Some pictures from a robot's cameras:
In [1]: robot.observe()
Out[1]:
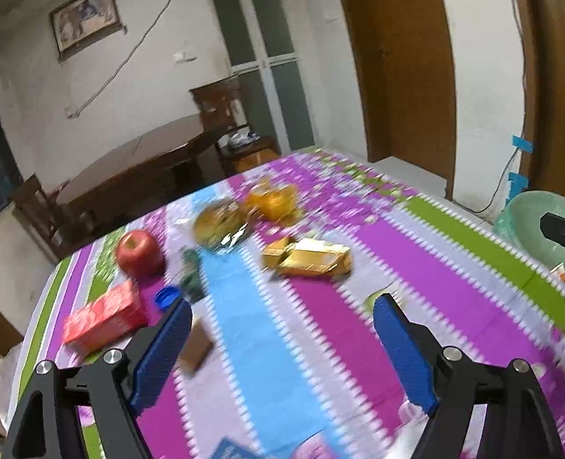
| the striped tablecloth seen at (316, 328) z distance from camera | 246 millimeters |
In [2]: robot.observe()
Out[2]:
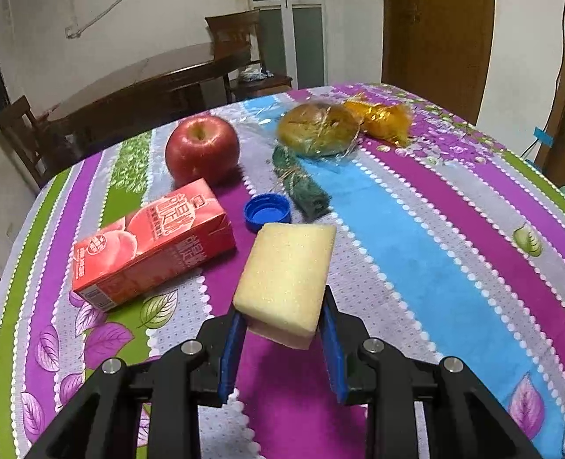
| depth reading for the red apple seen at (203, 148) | 237 millimeters |
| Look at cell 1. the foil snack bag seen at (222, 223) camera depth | 388 millimeters |
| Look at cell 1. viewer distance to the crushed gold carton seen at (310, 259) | 291 millimeters |
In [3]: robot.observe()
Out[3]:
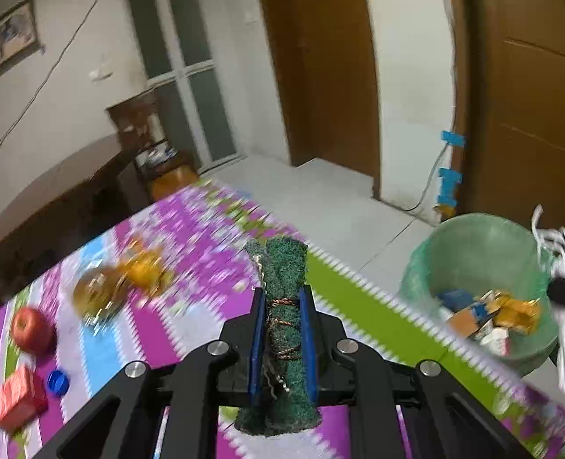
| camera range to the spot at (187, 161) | 1702 millimeters |
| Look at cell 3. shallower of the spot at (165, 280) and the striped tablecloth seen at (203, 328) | the striped tablecloth seen at (203, 328) |
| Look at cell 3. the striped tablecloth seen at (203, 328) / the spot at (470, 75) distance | 1305 millimeters |
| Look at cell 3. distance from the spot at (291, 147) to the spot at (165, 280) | 1950 millimeters |
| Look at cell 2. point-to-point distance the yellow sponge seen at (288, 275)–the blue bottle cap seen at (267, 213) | 141 millimeters |
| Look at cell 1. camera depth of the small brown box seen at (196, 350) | 235 millimeters |
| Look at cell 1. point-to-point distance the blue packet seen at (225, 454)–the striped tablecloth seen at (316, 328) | 146 millimeters |
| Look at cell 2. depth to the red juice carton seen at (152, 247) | 170 millimeters |
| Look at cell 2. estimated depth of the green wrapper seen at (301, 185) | 226 millimeters |
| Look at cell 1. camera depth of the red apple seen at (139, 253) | 347 millimeters |
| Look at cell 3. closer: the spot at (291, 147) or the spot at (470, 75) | the spot at (470, 75) |
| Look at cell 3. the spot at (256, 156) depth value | 2599 millimeters |
